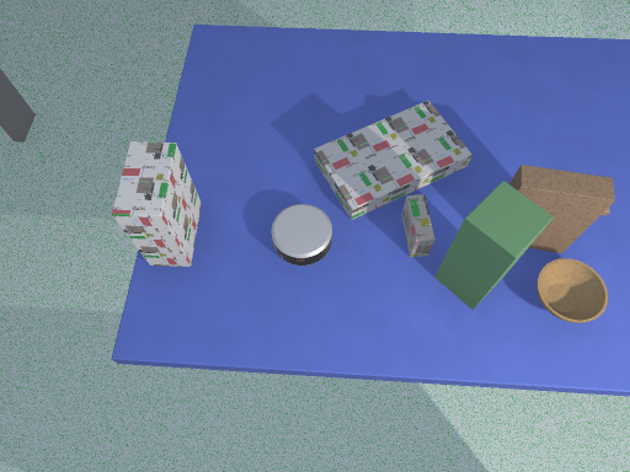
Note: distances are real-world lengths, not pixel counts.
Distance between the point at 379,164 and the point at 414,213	10.6 centimeters
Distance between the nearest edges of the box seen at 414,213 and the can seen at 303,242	10.7 centimeters
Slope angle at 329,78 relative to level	0°
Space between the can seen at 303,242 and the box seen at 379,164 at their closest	3.6 centimeters
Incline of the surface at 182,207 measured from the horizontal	90°
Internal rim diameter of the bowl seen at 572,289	8.2 centimeters
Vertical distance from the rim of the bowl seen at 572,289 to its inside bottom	3.1 centimeters
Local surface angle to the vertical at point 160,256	0°
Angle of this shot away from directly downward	27°
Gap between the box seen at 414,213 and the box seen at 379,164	2.5 centimeters
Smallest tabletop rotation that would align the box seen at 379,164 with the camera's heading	65°
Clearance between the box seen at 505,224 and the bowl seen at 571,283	3.4 centimeters
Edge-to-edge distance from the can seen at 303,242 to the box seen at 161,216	11.3 centimeters
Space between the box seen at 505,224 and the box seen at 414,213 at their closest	2.7 centimeters
